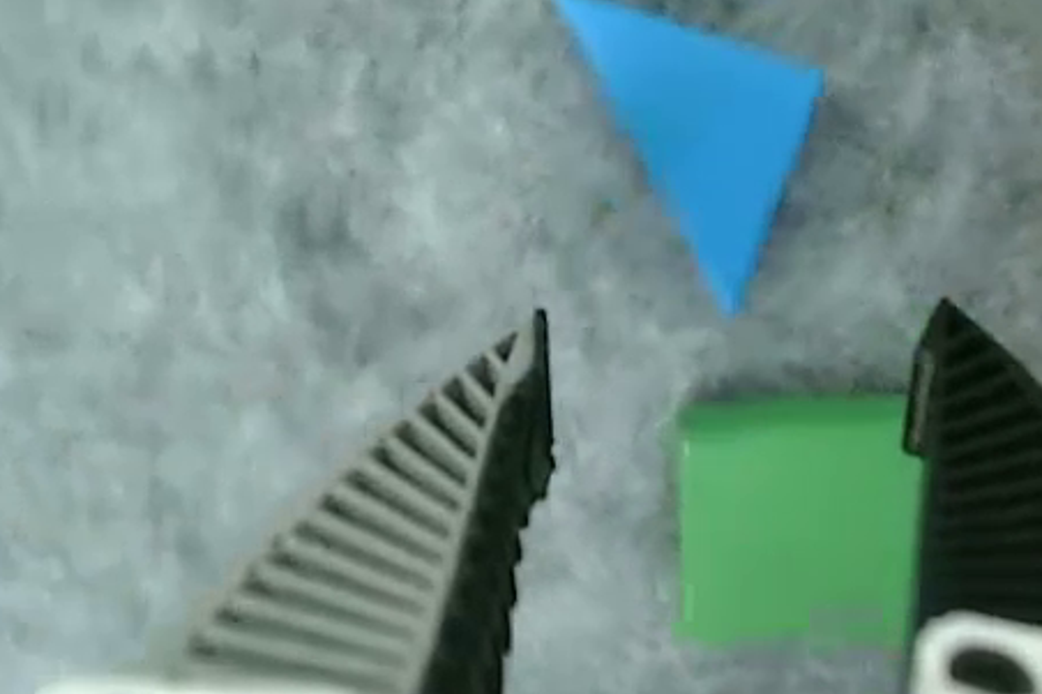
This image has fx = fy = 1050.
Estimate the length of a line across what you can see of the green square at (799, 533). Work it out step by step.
Real span: about 3.6 cm
Edge pixels: (799, 395), (799, 639)
Span in the image = 639 - 395 = 244 px
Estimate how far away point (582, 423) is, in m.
0.149
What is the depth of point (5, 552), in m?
0.156
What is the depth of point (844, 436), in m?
0.135
